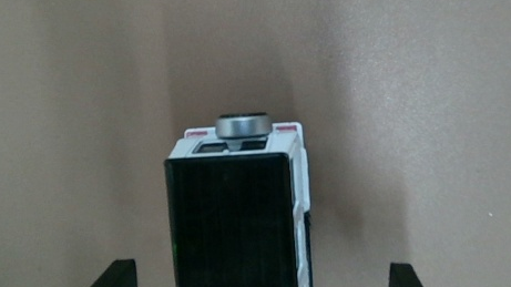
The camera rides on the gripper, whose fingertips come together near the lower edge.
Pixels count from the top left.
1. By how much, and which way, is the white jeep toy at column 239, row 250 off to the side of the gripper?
left: 7 millimeters
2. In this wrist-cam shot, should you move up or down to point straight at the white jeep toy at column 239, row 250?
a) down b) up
b
